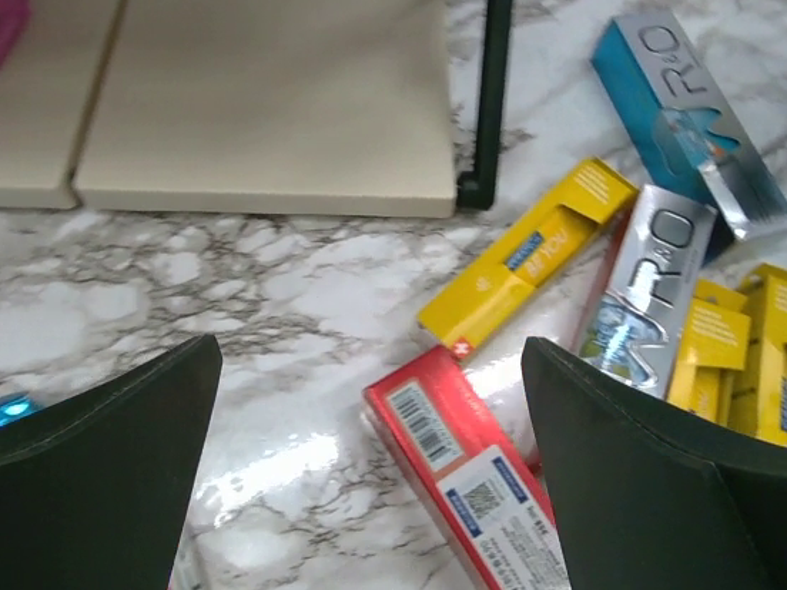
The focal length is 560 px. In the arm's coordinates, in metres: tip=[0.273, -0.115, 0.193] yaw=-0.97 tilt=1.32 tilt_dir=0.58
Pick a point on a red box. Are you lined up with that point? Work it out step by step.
Red box: at (485, 498)
Spot straight below the gripper: (360, 451)
Error right in the picture ≈ 0.060 m
Error up in the picture ≈ -0.028 m
Picture right, in the arm's axes = (cos(yaw), sin(yaw)) = (cos(-0.97), sin(-0.97)) = (0.565, -0.825)
Picture up, in the arm's axes = (-sin(yaw), cos(yaw)) = (0.825, 0.565)
Move = error right * picture right + error up * picture up = 0.060 * (0.565, -0.825) + (-0.028) * (0.825, 0.565) = (0.011, -0.065) m
Goal = tip + move = (0.273, -0.115) + (0.011, -0.065) = (0.284, -0.180) m
Distance to move = sqrt(0.011^2 + (-0.065)^2) = 0.066 m
Lined up (within 0.02 m)? 0.066 >= 0.02, so no
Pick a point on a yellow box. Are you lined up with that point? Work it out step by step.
Yellow box: at (582, 203)
Spot straight below the gripper: (360, 451)
Error right in the picture ≈ 0.132 m
Error up in the picture ≈ 0.140 m
Picture right, in the arm's axes = (cos(yaw), sin(yaw)) = (cos(-0.97), sin(-0.97)) = (0.565, -0.825)
Picture up, in the arm's axes = (-sin(yaw), cos(yaw)) = (0.825, 0.565)
Move = error right * picture right + error up * picture up = 0.132 * (0.565, -0.825) + 0.140 * (0.825, 0.565) = (0.190, -0.030) m
Goal = tip + move = (0.273, -0.115) + (0.190, -0.030) = (0.463, -0.145) m
Distance to move = sqrt(0.190^2 + (-0.030)^2) = 0.192 m
Lined up (within 0.02 m)? 0.192 >= 0.02, so no
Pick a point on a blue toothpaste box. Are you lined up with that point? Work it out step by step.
Blue toothpaste box: at (696, 151)
Spot straight below the gripper: (360, 451)
Error right in the picture ≈ 0.212 m
Error up in the picture ≈ 0.180 m
Picture right, in the arm's axes = (cos(yaw), sin(yaw)) = (cos(-0.97), sin(-0.97)) = (0.565, -0.825)
Picture up, in the arm's axes = (-sin(yaw), cos(yaw)) = (0.825, 0.565)
Move = error right * picture right + error up * picture up = 0.212 * (0.565, -0.825) + 0.180 * (0.825, 0.565) = (0.268, -0.073) m
Goal = tip + move = (0.273, -0.115) + (0.268, -0.073) = (0.541, -0.188) m
Distance to move = sqrt(0.268^2 + (-0.073)^2) = 0.278 m
Lined up (within 0.02 m)? 0.278 >= 0.02, so no
